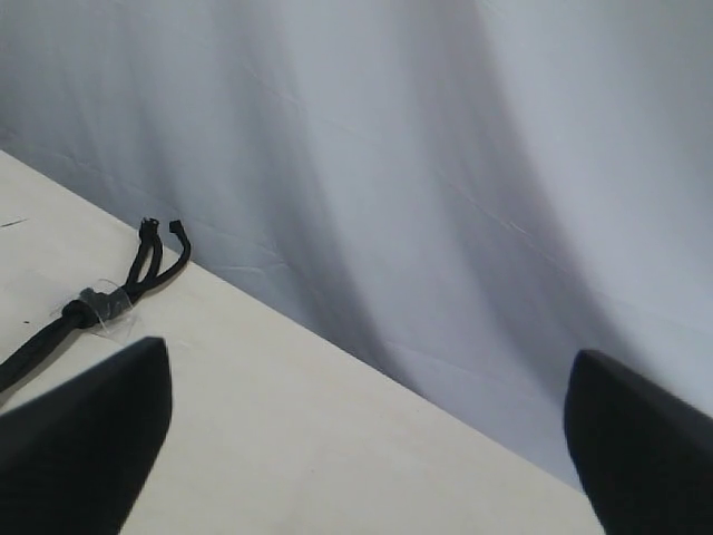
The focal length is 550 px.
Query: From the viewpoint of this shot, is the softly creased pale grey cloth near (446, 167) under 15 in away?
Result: no
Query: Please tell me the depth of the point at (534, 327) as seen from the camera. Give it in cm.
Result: 77.1 cm
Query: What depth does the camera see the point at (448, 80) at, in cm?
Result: 66.9 cm
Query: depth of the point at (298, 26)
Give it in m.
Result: 0.698 m
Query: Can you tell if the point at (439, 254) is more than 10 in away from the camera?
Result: yes
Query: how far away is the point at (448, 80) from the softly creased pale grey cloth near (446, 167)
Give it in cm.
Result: 11.0 cm
